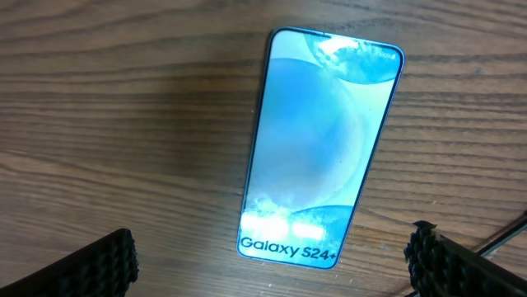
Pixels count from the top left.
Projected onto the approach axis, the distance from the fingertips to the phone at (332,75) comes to 81 mm.
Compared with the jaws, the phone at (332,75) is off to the right.
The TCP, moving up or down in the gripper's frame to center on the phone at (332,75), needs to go 43 mm up.
